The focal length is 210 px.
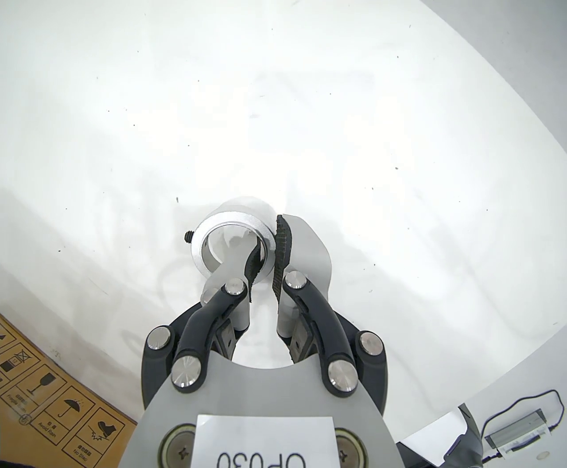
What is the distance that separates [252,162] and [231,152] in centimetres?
1.5

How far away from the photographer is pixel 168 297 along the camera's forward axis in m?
0.161

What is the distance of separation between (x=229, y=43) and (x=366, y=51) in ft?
0.257

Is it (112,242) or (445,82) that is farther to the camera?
(112,242)

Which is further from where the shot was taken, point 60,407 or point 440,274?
point 60,407

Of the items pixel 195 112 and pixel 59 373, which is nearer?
pixel 195 112

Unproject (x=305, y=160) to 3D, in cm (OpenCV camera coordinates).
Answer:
(1.9, -3.9, 12.5)

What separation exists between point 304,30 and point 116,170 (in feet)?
0.491

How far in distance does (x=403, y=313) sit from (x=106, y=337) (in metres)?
0.245

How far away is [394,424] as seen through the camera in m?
0.155

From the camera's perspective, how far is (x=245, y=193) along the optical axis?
0.135m

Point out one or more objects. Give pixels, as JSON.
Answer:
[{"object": "silver metal ring", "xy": [230, 230]}]

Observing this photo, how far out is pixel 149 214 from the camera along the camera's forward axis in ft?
0.489

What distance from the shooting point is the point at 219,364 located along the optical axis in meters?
0.066

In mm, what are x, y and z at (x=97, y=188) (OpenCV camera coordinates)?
(-128, -27, 151)

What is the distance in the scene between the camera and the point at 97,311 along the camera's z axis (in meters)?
0.177

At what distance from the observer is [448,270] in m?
0.125

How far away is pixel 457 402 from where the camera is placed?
0.141 meters
